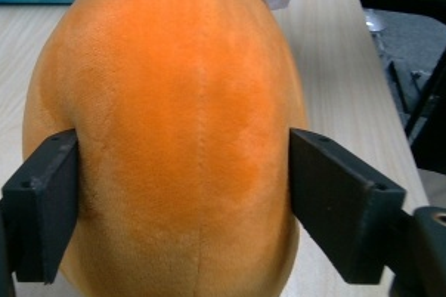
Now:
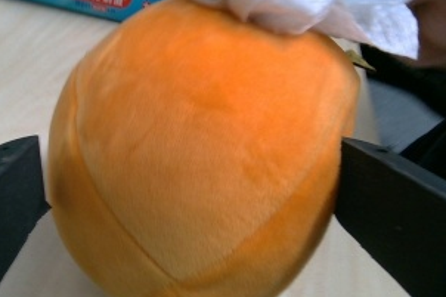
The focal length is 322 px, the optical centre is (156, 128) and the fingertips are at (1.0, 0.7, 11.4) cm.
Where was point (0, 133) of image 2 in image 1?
out of view
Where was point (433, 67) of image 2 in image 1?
out of view
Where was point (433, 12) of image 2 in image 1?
out of view
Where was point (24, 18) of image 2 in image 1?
[5, 21]
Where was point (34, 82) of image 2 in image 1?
[24, 78]
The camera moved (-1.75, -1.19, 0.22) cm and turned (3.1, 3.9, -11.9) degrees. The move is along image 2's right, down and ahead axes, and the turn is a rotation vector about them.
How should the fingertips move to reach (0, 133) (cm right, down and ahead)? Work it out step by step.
Same point in image 1: out of view, so can't triangulate
Depth ≈ 19.5 cm
Right of the camera = (x - centre x) · depth / focal length = (0 - 156) · 19.5 / 322 = -9.4 cm
Down from the camera = (y - centre y) · depth / focal length = (133 - 128) · 19.5 / 322 = 0.3 cm
Offset = (right, down, depth) - fingertips = (-9.4, 0.3, 19.5) - (1.0, 0.7, 11.4) = (-10.4, -0.4, 8.1) cm
Would the fingertips close on that exact spot? no
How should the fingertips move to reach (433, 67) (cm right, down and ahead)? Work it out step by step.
Same point in image 1: out of view, so can't triangulate
Depth ≈ 20.4 cm
Right of the camera ≈ 17.8 cm
Down from the camera ≈ -4.0 cm
Offset = (right, down, depth) - fingertips = (17.8, -4.0, 20.4) - (1.0, 0.7, 11.4) = (16.8, -4.7, 9.0) cm
Would the fingertips close on that exact spot? no
